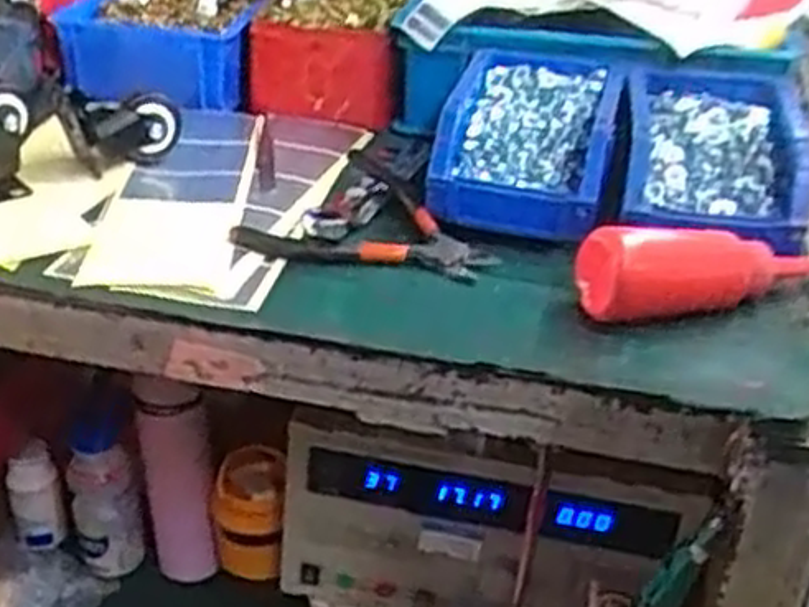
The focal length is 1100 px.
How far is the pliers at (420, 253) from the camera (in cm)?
66.3
